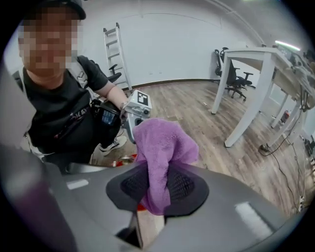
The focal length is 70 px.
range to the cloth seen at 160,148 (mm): 92
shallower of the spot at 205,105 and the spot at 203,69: spot at 205,105
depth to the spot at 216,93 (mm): 1331
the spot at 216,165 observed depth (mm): 422
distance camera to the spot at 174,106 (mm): 1046
